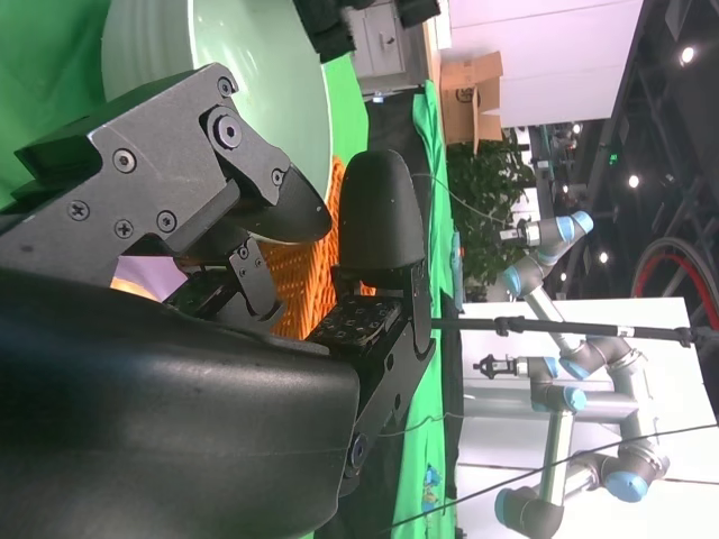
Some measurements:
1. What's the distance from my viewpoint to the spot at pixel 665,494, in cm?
About 149.6 centimetres.
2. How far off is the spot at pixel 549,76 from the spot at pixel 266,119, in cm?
About 227.0 centimetres.
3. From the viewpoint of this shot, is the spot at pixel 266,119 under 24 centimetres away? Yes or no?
No.
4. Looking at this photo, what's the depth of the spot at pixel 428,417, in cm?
About 92.6 centimetres.
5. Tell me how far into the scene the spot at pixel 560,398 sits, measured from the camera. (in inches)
About 51.8 inches.
